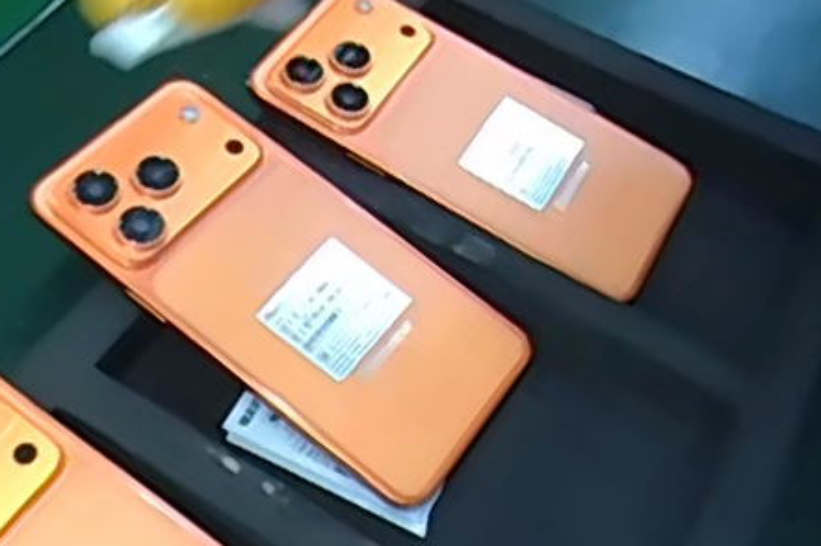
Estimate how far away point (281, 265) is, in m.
0.35
